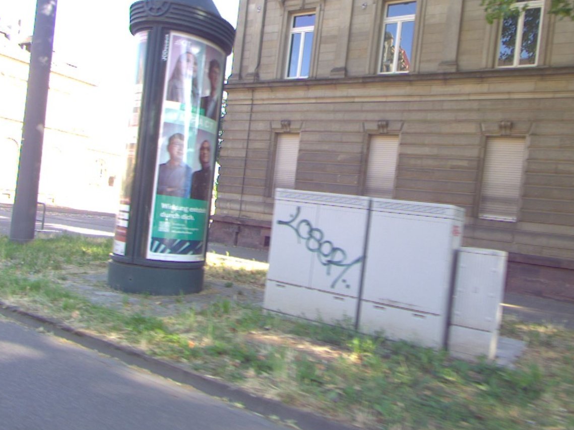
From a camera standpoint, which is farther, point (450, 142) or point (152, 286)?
point (450, 142)

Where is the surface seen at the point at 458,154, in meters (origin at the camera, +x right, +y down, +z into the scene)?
(4.59, -1.55, 13.02)

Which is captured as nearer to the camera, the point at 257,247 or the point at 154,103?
the point at 154,103

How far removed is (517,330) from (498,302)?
2.37 metres

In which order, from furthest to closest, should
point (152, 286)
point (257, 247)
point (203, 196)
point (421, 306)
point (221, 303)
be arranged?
point (257, 247) → point (203, 196) → point (152, 286) → point (221, 303) → point (421, 306)

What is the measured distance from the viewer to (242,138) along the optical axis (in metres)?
17.4

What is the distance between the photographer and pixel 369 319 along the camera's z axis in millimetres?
5898

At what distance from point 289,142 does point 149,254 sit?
9.54 meters

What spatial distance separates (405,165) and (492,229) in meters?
2.96

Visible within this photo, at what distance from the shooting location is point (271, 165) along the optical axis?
16745mm

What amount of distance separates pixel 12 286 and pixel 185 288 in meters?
2.34

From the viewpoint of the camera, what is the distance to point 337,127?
1526cm

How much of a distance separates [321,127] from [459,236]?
10348 millimetres

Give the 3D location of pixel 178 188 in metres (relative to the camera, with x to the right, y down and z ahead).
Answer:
(-1.68, -0.39, 7.92)

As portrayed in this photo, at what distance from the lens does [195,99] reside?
8.02 metres

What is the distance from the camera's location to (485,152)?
42.1 feet

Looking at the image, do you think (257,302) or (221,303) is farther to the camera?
(257,302)

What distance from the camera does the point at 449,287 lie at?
5.57m

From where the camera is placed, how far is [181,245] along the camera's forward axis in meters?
8.01

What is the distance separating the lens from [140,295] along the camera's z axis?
7.75m

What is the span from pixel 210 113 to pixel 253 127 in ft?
29.4

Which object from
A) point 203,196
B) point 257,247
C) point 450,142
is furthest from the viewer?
point 257,247

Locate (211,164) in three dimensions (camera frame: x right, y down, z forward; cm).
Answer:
(-125, -80, 846)
